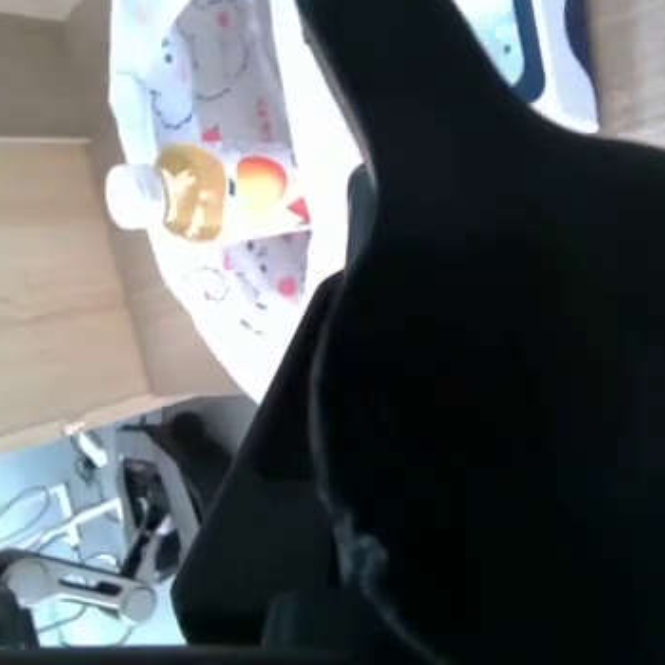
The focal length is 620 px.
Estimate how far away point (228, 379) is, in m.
0.67
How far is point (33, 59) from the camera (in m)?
0.70
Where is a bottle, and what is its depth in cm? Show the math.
Location: (221, 200)
Edges: (107, 192), (297, 192)
Span in pixels = 297 - 107 = 190 px
Actual span: about 12.0 cm
Distance = focal length * actual span / span in pixels = 620 * 12.0 / 190 = 39.2 cm
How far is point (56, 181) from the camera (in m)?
0.73
